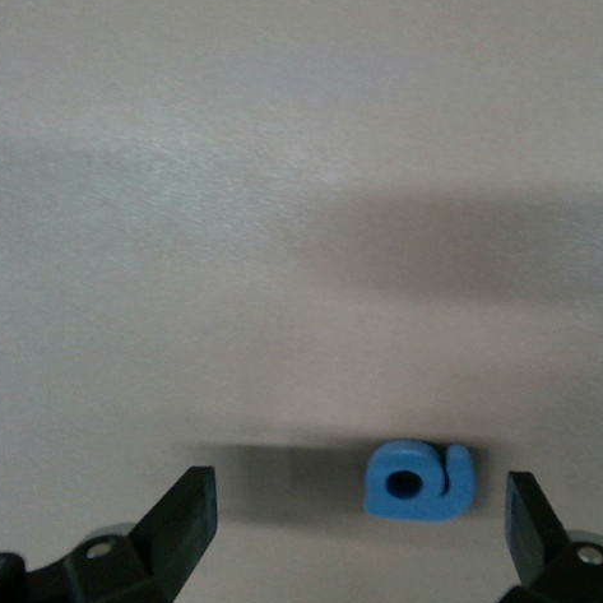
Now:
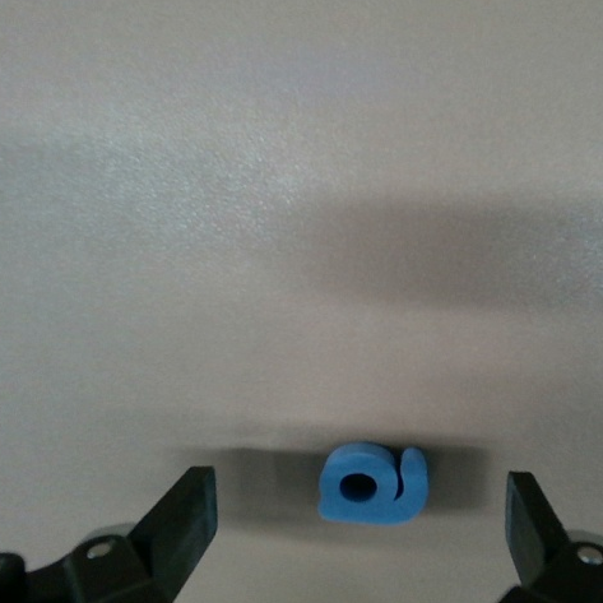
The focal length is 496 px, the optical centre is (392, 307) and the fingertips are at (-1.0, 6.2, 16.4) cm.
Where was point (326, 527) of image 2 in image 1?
[361, 524]
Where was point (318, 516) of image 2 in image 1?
[360, 514]
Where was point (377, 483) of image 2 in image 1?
[423, 480]
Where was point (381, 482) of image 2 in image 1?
[427, 479]
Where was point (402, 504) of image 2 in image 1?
[448, 501]
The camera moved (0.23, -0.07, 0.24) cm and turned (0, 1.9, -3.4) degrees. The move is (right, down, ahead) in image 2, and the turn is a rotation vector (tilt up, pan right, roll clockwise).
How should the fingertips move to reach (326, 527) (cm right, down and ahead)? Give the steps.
Same point in image 1: (361, 524)
Lens distortion: small
Without the rotation = (361, 524) rotated by (0, -1.9, 3.4) degrees = (332, 522)
Disparity in x = 332 - 326 = 6 px, too small to triangulate
Depth ~ 16.4 cm
Right of the camera = (x - centre x) * depth / focal length = (326 - 392) * 16.4 / 496 = -2.2 cm
Down from the camera = (y - centre y) * depth / focal length = (527 - 307) * 16.4 / 496 = 7.3 cm
From the fingertips = (right, down, depth) - fingertips = (-2.2, 7.3, 16.4) - (-1.0, 6.2, 16.4) = (-1.2, 1.1, 0.0) cm
Would the fingertips close on that exact spot? maybe
